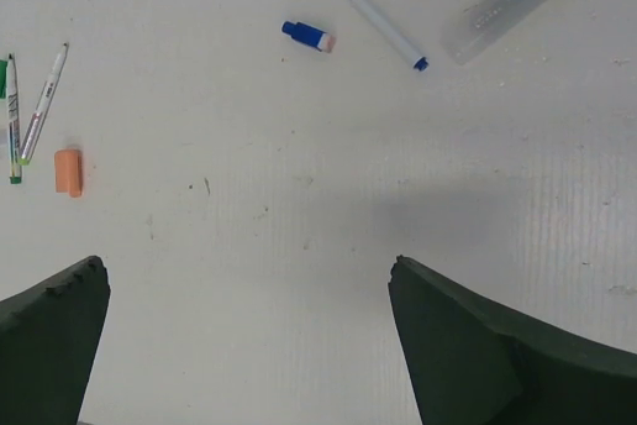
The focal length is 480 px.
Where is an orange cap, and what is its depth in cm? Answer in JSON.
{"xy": [67, 158], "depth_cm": 44.8}
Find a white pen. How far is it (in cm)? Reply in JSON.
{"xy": [359, 1], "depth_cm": 33.4}
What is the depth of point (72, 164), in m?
0.450
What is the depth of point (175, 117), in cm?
41.2
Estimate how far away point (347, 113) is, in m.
0.346
